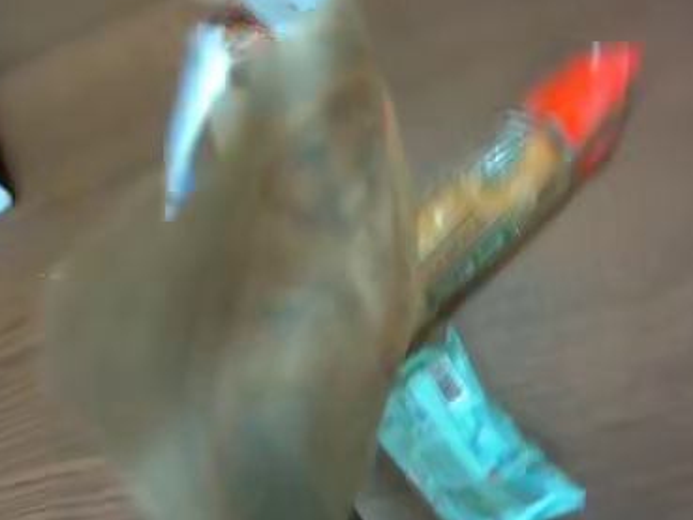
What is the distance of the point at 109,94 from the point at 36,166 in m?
0.09

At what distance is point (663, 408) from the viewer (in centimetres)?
38.0

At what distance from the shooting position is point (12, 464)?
1.466 ft

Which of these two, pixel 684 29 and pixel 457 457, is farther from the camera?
pixel 684 29

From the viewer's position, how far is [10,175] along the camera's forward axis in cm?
51.7

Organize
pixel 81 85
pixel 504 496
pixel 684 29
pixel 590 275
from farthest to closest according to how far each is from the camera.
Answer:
pixel 81 85 > pixel 684 29 > pixel 590 275 > pixel 504 496

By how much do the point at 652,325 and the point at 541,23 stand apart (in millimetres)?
226

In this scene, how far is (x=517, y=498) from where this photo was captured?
36.2cm

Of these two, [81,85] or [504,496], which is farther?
[81,85]

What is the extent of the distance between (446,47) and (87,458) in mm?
409

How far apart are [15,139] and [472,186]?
15.88 inches

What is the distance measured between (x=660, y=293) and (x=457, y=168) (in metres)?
0.15

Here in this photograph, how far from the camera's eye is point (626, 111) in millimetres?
429

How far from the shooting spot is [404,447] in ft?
1.27

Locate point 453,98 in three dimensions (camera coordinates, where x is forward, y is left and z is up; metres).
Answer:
(0.455, -0.076, 0.118)

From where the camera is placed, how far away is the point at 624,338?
0.39 m

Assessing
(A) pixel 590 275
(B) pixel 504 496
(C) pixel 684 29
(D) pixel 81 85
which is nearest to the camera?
(B) pixel 504 496

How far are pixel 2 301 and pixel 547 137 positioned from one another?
0.44 meters

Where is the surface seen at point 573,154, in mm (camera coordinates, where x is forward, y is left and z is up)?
(422, -149, 70)

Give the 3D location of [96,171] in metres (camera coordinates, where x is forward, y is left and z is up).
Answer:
(0.499, 0.214, 0.076)

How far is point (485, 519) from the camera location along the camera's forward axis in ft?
1.19

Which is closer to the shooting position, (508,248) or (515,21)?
(508,248)

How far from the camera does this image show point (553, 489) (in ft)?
1.19
